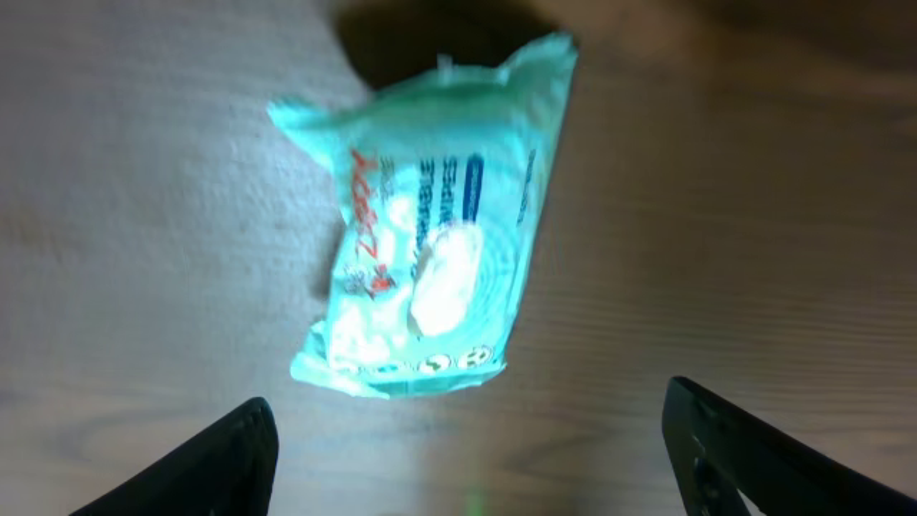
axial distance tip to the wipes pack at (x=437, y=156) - 1.6 inches
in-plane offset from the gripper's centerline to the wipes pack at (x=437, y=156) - left: 0.2 inches / up: 1.8 inches
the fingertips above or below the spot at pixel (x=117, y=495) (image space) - above
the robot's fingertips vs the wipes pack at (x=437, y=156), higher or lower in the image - lower
